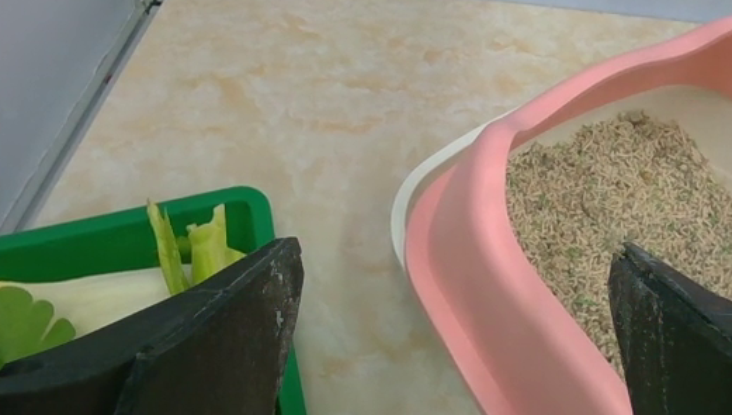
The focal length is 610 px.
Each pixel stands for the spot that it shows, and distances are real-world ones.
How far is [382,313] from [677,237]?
8.38 inches

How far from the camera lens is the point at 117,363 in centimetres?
8.0

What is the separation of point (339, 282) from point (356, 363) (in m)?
0.06

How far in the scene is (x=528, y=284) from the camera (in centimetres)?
24.8

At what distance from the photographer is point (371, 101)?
509mm

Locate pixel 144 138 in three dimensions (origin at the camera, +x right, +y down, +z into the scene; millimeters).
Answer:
(-171, -54, 498)

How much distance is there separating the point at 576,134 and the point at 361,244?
175mm

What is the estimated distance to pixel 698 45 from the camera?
1.060 feet

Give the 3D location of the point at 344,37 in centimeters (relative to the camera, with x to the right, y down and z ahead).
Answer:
(-1.8, -15.6, 55.8)

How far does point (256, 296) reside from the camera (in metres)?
0.12

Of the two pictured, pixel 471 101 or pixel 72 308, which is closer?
pixel 72 308

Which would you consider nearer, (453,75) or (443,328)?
(443,328)

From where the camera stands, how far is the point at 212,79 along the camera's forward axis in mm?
532

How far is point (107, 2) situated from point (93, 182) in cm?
23.1

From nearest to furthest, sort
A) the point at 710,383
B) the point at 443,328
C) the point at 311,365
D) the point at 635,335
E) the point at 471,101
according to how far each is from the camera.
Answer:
1. the point at 710,383
2. the point at 635,335
3. the point at 443,328
4. the point at 311,365
5. the point at 471,101

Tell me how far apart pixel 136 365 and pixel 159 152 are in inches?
16.98

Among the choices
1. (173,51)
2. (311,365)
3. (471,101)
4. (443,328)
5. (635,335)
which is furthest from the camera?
(173,51)

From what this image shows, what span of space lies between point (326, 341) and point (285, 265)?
0.857 ft

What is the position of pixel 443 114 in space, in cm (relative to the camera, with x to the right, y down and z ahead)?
(6.5, -7.7, 49.9)

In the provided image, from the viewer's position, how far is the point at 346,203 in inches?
17.82

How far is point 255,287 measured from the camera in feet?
0.40

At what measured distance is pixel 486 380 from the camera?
0.28 meters

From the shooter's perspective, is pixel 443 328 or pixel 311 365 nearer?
pixel 443 328
